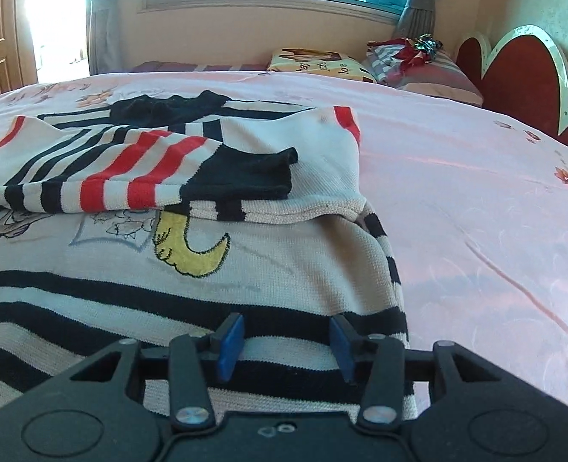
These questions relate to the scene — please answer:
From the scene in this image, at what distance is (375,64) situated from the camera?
4.453 feet

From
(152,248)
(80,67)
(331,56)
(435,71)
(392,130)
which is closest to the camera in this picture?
(152,248)

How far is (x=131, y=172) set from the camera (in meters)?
0.23

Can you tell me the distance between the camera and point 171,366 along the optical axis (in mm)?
75

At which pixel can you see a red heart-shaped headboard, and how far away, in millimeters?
(521, 74), 991 millimeters

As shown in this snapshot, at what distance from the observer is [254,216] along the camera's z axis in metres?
0.21

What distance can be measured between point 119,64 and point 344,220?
207.1cm

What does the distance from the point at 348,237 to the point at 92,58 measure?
2124 millimetres

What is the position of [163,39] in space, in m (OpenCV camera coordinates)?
(-0.738, -1.184, 1.586)

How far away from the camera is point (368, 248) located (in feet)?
0.61

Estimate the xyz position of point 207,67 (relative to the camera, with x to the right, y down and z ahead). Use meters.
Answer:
(-0.437, -0.942, 1.618)

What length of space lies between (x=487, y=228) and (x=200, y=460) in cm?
27.9

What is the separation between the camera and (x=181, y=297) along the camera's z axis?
0.539 ft

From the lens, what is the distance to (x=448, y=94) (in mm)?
1093

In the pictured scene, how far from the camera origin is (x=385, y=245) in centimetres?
18.7

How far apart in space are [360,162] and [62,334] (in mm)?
280

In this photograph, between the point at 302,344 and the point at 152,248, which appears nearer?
the point at 302,344

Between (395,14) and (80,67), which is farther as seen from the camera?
(80,67)
